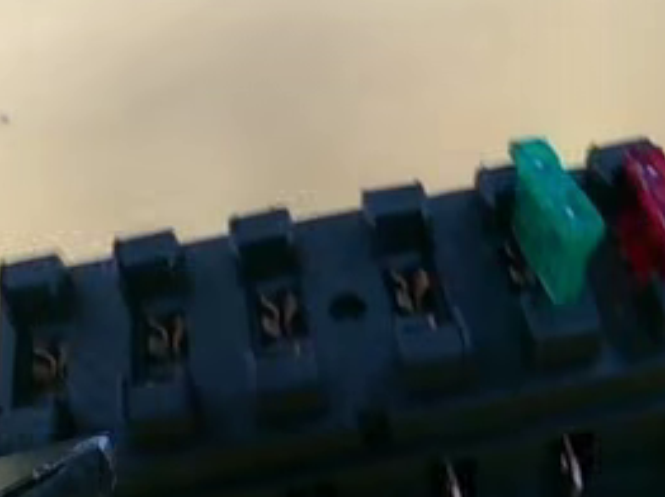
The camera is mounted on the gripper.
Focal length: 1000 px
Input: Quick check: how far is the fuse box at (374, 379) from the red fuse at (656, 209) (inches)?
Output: 1.5
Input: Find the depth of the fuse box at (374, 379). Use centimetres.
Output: 11.6
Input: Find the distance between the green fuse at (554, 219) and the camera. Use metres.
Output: 0.117
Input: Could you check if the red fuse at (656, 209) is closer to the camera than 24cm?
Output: yep
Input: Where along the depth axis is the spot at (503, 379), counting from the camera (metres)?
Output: 0.114
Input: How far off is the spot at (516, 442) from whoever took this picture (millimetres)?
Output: 114
